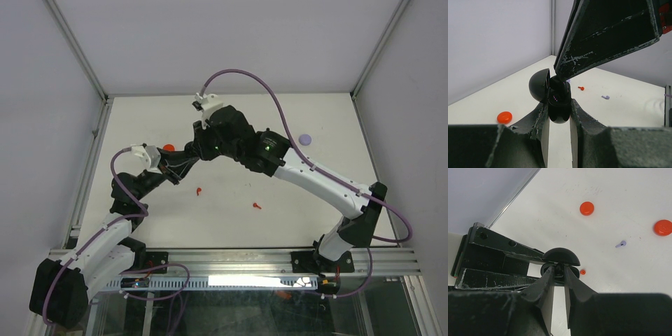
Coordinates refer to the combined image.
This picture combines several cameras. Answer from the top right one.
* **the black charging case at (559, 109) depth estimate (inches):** 4.6
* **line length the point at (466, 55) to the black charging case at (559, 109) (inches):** 22.8
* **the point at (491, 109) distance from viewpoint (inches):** 20.3
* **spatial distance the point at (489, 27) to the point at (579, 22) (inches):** 23.9
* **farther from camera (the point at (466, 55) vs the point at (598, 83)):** point at (598, 83)
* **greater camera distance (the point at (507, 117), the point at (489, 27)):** point at (489, 27)
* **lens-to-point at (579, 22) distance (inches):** 3.9
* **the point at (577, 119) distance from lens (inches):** 3.5
